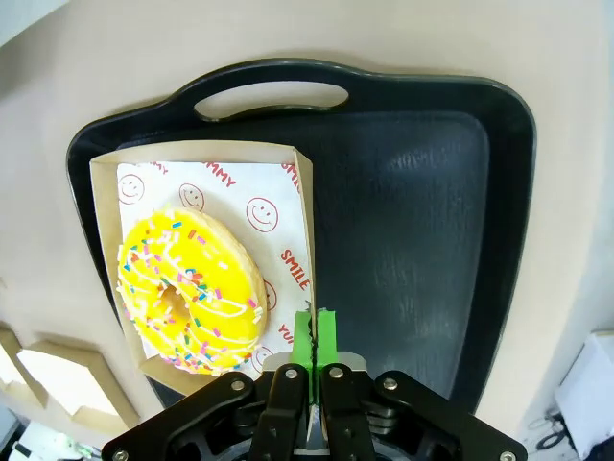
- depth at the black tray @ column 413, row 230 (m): 0.209
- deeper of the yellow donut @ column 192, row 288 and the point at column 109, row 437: point at column 109, row 437
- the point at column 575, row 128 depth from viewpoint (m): 0.169
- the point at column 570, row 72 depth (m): 0.154
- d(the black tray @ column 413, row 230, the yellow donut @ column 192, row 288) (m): 0.133
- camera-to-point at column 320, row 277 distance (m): 0.230
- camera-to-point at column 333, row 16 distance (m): 0.162
